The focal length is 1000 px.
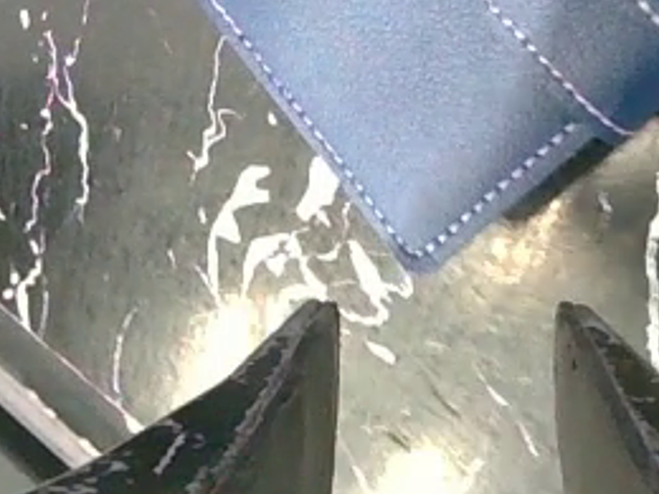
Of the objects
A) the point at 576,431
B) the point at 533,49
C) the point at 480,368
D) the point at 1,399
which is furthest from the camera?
the point at 1,399

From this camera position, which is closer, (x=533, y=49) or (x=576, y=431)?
(x=576, y=431)

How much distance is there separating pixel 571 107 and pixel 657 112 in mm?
20

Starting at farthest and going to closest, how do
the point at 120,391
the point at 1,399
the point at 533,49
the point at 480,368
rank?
the point at 1,399 → the point at 120,391 → the point at 480,368 → the point at 533,49

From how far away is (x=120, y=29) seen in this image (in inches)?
9.04

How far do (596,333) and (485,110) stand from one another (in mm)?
46

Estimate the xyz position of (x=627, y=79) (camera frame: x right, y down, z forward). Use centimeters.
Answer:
(4.4, -2.5, 14.1)

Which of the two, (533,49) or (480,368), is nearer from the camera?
(533,49)

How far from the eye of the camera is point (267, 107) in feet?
0.686

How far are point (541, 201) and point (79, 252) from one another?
0.426 feet

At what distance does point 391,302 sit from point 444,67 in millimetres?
59

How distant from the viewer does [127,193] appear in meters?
0.242

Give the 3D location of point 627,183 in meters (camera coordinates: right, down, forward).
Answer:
(0.051, -0.011, 0.164)

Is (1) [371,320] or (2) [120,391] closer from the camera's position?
(1) [371,320]

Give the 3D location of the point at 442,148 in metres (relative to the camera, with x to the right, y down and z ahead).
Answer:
(0.019, -0.016, 0.163)

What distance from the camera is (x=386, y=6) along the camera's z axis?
162mm

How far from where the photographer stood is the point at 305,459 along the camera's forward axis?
0.114m

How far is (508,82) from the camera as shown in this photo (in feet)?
0.501

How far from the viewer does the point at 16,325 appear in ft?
0.930

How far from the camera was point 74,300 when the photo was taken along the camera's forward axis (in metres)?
0.264

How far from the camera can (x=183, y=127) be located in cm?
22.5

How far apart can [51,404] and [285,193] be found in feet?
0.365

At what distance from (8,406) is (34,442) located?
1.3cm
